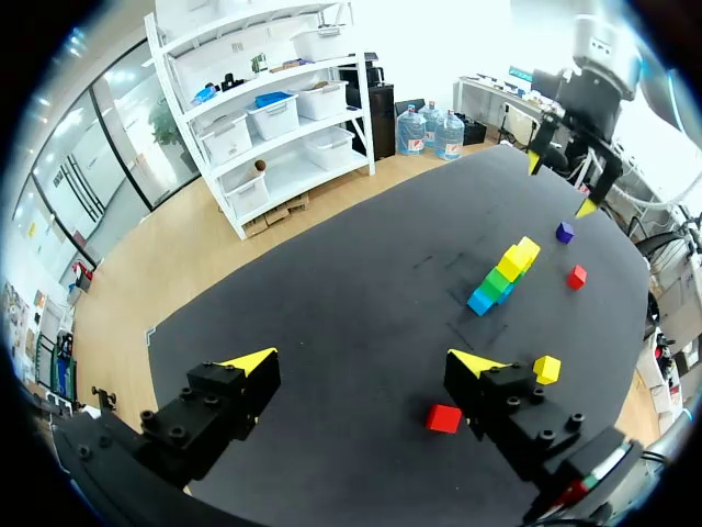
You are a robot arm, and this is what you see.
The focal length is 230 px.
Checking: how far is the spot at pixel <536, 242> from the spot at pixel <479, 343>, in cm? 25.9 cm
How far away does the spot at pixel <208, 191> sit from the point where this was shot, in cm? 194.5 cm
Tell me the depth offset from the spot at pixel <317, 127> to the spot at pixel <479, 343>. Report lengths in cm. -95.3 cm
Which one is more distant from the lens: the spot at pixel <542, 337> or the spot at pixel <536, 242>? the spot at pixel <536, 242>
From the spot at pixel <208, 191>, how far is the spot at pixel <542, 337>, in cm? 268.1 cm
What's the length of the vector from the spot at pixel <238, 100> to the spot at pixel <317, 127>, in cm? 64.8 cm
